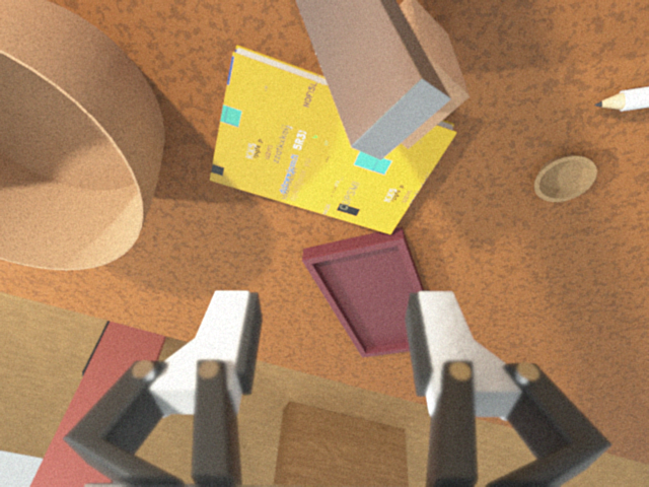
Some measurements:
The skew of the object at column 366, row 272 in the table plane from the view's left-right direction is 69 deg.
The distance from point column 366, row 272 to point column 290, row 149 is 20 cm.
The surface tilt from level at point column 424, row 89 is 24 deg.
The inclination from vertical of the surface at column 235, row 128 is 90 deg.
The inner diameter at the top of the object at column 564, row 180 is 5 cm.
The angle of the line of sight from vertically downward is 46 deg.
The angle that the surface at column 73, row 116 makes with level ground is 0 deg.
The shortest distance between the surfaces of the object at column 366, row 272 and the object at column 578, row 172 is 14 cm.
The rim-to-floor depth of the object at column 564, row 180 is 1 cm.
